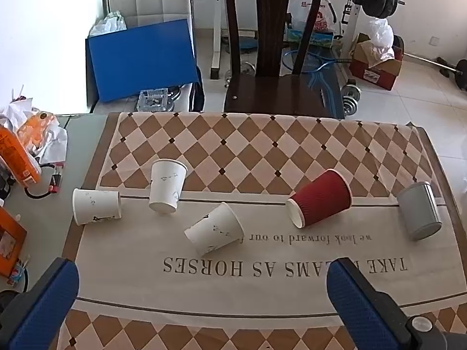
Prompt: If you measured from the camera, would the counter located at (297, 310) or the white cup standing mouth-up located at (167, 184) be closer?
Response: The counter sits closer.

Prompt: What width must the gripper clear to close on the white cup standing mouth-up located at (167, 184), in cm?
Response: I'd say 6.0 cm.

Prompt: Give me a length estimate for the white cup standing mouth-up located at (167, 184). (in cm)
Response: 10.5 cm.

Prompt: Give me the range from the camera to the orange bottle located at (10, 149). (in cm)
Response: Its depth is about 54.4 cm.

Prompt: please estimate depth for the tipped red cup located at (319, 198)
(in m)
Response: Around 0.524 m.

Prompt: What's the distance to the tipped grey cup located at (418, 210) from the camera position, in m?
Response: Approximately 0.498 m.

